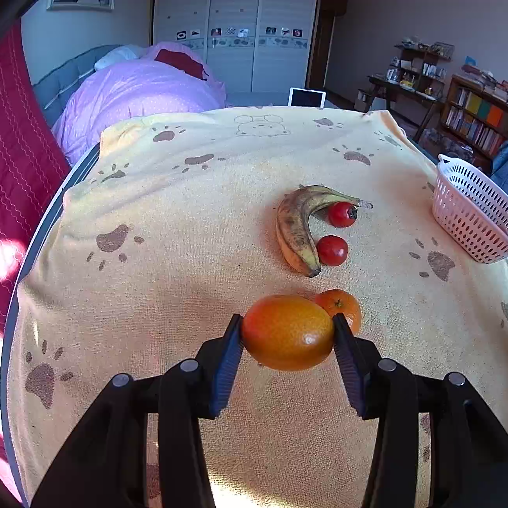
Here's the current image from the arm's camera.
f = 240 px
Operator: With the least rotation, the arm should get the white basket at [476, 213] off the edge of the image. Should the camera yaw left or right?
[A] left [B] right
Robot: [A]
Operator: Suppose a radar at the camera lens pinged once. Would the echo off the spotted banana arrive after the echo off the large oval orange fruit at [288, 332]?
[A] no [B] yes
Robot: [B]
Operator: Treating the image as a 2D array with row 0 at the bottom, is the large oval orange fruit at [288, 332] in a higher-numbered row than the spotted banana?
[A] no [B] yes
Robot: [A]
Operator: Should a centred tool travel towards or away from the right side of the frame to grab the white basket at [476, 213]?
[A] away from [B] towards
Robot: [B]
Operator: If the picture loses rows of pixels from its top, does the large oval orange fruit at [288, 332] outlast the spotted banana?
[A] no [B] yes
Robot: [B]
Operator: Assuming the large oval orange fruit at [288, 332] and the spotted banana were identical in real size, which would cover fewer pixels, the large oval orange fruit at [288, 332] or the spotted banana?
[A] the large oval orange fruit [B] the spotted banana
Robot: [B]
